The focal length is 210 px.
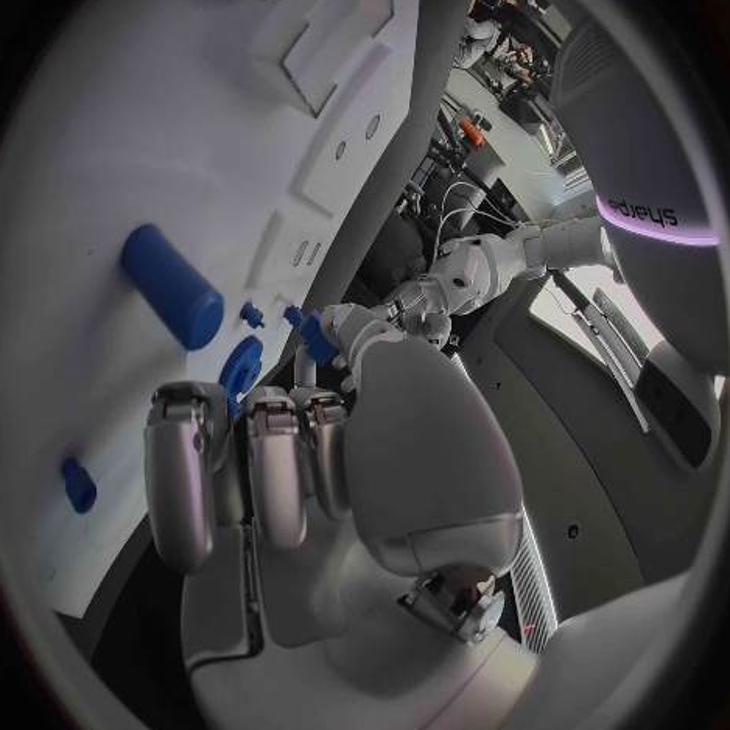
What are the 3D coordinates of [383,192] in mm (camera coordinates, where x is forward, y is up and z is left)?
(392, 295, -42)

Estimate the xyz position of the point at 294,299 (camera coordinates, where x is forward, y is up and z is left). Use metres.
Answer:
(0.272, 0.072, 0.095)

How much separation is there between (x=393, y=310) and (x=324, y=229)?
14.2 centimetres

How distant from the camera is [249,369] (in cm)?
20.3

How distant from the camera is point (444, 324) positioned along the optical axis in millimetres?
295

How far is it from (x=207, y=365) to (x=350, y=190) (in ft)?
0.70

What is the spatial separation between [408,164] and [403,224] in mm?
970

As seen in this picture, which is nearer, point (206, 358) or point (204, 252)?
point (204, 252)

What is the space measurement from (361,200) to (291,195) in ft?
0.70

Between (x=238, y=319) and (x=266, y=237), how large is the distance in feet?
0.21

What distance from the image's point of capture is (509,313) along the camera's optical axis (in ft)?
7.63

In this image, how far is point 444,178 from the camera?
121.8cm

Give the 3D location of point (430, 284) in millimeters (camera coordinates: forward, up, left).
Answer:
(335, 109, -110)

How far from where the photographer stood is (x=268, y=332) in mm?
249

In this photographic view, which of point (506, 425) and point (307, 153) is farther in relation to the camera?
point (506, 425)

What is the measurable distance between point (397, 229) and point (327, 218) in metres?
1.28

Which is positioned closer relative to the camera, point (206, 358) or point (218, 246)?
point (218, 246)

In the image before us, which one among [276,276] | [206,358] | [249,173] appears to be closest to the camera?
[249,173]

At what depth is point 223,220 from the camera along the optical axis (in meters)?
0.08

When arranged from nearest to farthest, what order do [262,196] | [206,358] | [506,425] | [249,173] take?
1. [249,173]
2. [262,196]
3. [206,358]
4. [506,425]

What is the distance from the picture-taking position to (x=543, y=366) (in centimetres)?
151.7

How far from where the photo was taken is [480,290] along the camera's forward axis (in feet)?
1.05

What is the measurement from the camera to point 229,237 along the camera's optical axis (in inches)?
3.76
